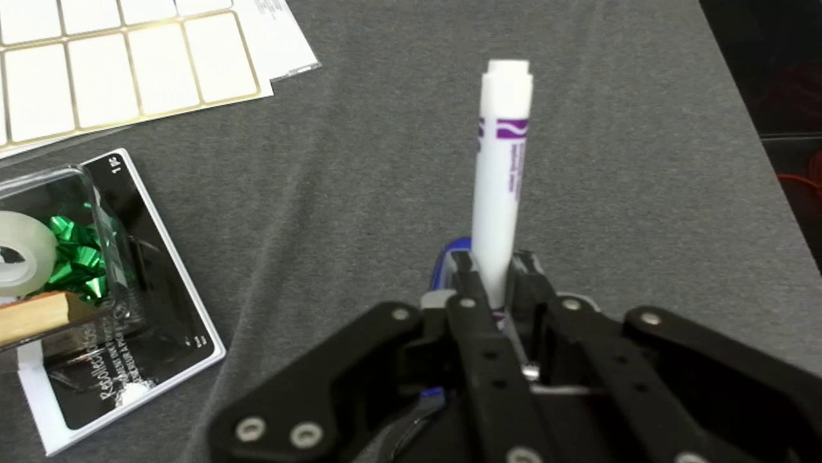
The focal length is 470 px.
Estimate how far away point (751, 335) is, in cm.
40.5
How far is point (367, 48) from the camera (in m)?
0.468
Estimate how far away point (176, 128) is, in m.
0.409
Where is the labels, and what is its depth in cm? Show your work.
Position in the image: (164, 64)
Edges: (135, 74), (190, 63)
Size in pixels = √((190 - 135)² + (74 - 63)²) = 56 px
Real size ≈ 4.8 cm
Depth = focal length · real size / size in pixels = 470 · 4.8 / 56 = 40.3 cm
